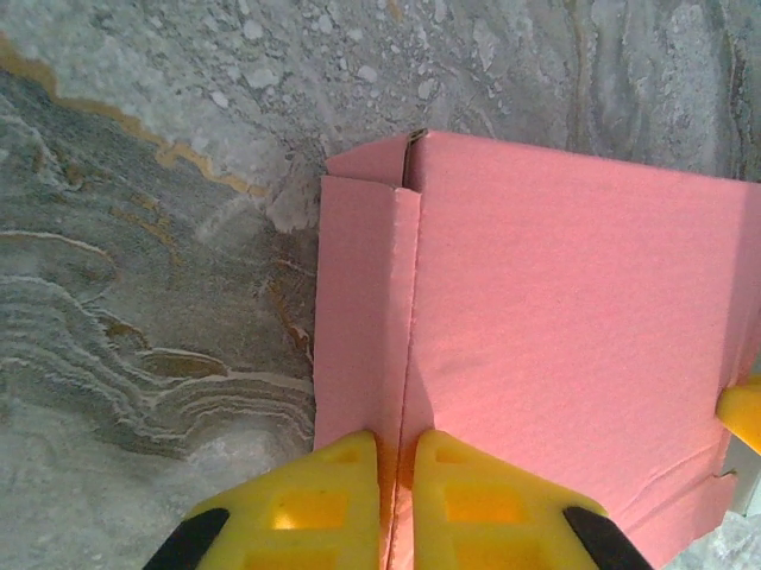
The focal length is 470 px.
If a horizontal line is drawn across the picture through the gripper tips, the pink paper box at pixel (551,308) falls above it.
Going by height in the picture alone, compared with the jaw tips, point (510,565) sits lower.
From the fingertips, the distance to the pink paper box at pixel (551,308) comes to 2.0 in.
